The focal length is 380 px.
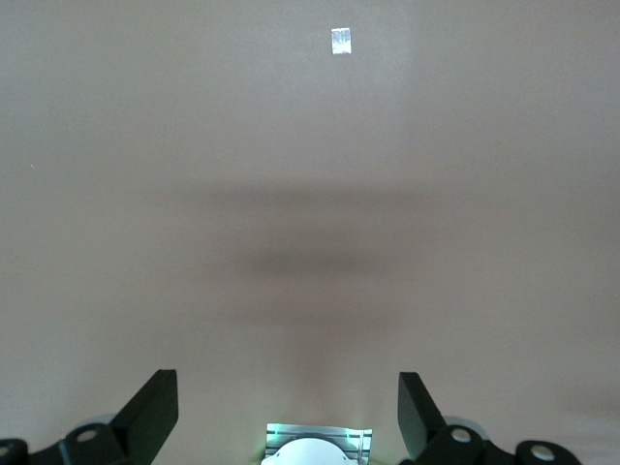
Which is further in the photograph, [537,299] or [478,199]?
[537,299]

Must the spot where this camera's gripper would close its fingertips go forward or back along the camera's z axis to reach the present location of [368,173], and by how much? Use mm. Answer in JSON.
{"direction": "forward", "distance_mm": 376}

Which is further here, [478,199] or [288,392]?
[288,392]

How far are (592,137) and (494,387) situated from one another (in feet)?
1.43

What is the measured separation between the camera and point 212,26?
482mm

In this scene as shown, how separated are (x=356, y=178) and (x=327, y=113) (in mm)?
99

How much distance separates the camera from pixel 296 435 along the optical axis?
704mm

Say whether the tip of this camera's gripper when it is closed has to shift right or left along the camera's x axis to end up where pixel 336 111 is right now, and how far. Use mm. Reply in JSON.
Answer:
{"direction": "right", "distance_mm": 43}

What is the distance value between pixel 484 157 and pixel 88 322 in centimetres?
68.2

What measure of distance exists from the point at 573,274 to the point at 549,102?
0.27m

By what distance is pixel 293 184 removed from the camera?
54.7 centimetres

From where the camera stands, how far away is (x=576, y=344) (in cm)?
62.6

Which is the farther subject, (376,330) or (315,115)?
(376,330)

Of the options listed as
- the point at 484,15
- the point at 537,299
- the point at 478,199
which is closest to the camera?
the point at 484,15

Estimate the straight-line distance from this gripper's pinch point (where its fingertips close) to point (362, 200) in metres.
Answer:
0.41

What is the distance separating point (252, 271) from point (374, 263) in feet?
0.63

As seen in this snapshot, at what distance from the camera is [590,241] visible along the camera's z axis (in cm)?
56.6

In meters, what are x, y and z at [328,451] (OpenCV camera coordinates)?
(0.029, 0.391, 0.677)

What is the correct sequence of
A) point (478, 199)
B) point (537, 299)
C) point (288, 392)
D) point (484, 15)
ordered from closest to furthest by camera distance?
point (484, 15) → point (478, 199) → point (537, 299) → point (288, 392)

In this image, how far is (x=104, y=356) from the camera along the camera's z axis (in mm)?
654

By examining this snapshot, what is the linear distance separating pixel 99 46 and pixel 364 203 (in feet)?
1.37

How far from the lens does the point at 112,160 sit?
54.1 centimetres

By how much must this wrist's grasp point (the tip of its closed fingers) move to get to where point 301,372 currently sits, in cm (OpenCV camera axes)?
(-0.9, 17.5, 49.1)

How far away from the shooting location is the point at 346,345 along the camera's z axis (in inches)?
25.01

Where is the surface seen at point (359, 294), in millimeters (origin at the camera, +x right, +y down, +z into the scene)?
(75, 92, 603)

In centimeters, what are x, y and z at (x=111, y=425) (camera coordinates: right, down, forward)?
(-6.1, 5.7, 11.3)

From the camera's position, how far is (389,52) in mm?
488
